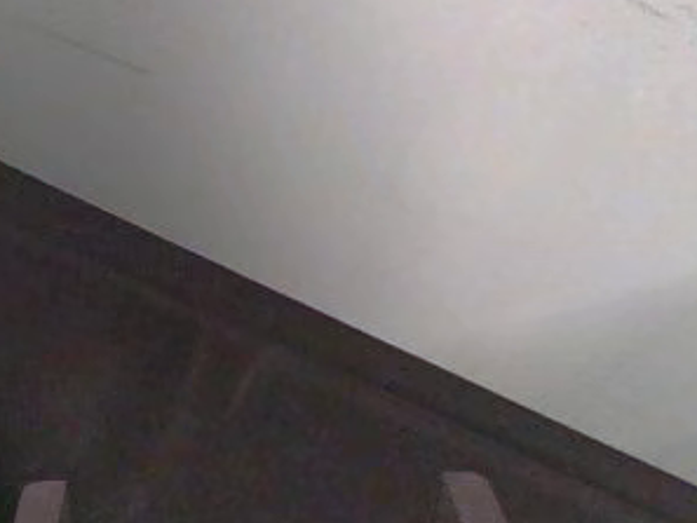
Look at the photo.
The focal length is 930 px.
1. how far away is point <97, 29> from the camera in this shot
From the lens, point <97, 29> is about 69.3 centimetres away.
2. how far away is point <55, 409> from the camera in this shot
From the lens, point <55, 409> is about 32.0 centimetres away.
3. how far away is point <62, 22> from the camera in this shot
From the lens, point <62, 22> is about 69.5 centimetres away.
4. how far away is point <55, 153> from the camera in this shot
From the lens, point <55, 153> is about 74.8 centimetres away.
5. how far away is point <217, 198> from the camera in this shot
From the lens, point <217, 198> is about 74.4 centimetres away.
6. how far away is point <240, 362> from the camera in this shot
From the lens, point <240, 362> is about 37.8 centimetres away.
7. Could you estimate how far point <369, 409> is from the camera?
In this image, the depth of point <369, 409> is roughly 38.9 centimetres.
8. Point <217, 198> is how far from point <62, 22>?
distance from point <62, 22> to point <217, 198> is roughly 18.8 centimetres
